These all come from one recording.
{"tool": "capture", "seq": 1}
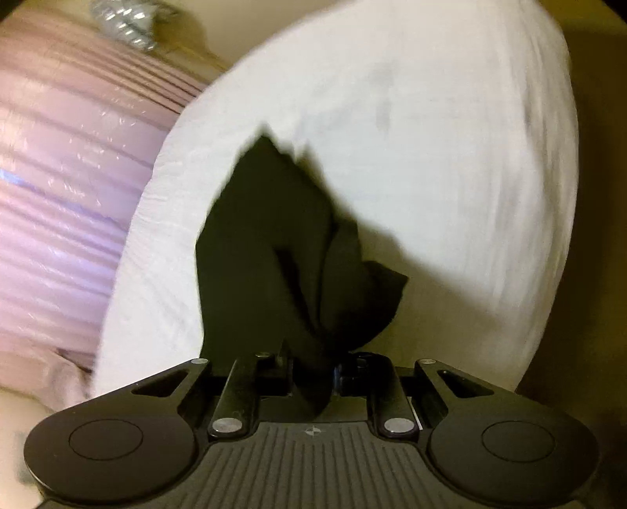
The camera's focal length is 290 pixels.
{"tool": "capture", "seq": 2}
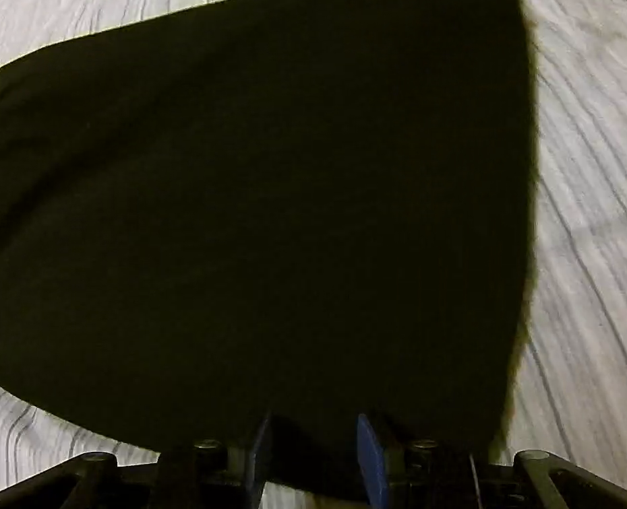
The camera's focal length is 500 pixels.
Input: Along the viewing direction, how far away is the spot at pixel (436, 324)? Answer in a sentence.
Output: That's 15.5 centimeters.
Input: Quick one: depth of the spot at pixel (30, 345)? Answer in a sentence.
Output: I'd say 19.7 centimeters.
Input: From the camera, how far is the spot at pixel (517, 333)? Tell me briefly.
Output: Close to 15.2 centimeters.
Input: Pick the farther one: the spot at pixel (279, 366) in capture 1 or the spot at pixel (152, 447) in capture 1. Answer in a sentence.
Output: The spot at pixel (279, 366) in capture 1 is deeper.
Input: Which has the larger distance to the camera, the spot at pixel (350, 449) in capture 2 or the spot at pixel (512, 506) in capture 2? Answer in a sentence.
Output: The spot at pixel (350, 449) in capture 2 is deeper.
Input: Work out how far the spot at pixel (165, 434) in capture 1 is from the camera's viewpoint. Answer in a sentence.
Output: It's roughly 5.0 centimeters from the lens.
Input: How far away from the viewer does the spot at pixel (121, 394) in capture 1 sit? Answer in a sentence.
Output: The camera is 6.0 centimeters from the spot at pixel (121, 394) in capture 1.
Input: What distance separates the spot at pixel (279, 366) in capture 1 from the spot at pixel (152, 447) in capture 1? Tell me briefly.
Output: roughly 5.2 centimeters
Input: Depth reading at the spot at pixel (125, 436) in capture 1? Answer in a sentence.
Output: The spot at pixel (125, 436) in capture 1 sits about 4.6 centimeters away.
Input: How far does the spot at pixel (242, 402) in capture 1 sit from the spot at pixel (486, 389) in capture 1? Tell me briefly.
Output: Roughly 6.3 centimeters in a straight line.
